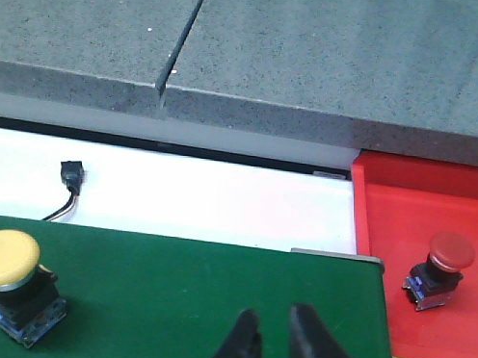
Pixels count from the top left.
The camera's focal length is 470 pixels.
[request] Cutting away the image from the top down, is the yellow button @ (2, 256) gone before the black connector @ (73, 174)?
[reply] no
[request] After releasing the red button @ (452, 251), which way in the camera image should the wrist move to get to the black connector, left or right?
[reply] left
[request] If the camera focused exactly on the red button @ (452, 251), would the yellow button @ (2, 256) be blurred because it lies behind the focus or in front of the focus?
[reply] in front of the focus
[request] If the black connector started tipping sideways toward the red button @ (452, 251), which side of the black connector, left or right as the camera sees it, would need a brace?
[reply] right
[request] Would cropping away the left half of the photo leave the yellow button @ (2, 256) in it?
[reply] no
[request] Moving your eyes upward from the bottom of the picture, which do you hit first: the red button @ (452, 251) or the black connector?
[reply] the red button
